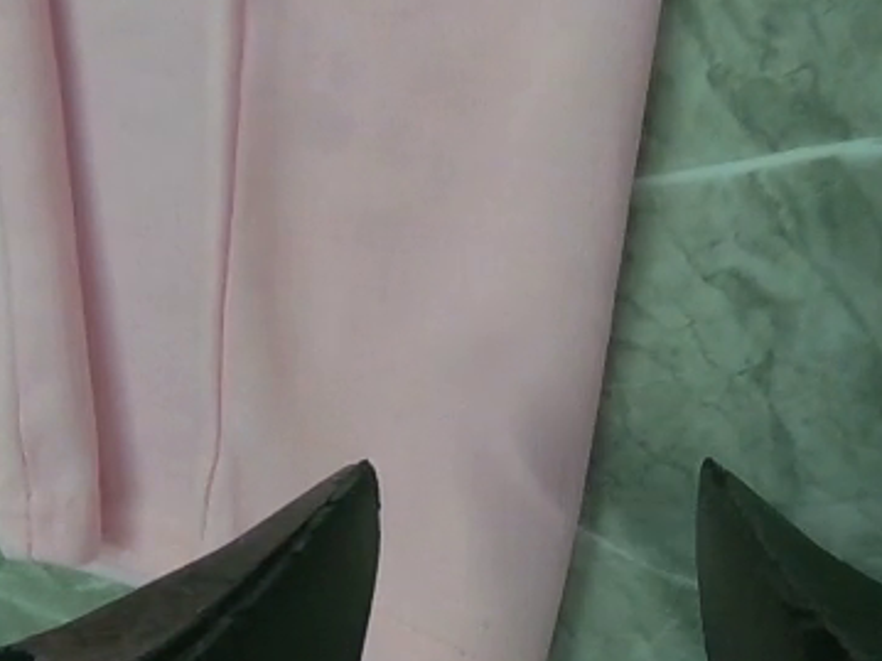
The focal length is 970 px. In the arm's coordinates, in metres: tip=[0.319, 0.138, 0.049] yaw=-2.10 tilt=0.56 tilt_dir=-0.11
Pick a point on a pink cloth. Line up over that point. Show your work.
Pink cloth: pixel (200, 114)
Where the gripper would land: (594, 391)
Offset right in the image ≈ -0.078 m
Offset up in the image ≈ 0.050 m
Image right, in the arm's axes = (cos(yaw), sin(yaw)) = (cos(-2.10), sin(-2.10)) = (-0.505, -0.863)
Image up, in the arm's axes = (-sin(yaw), cos(yaw)) = (0.863, -0.505)
Move = offset right × image right + offset up × image up = -0.078 × (-0.505, -0.863) + 0.050 × (0.863, -0.505) = (0.083, 0.042) m
Goal = tip + move = (0.319, 0.138) + (0.083, 0.042) = (0.402, 0.180) m
Distance to move = √(0.083² + 0.042²) = 0.093 m
Lined up before moving (within 0.02 m)? 0.093 ≥ 0.02, so no
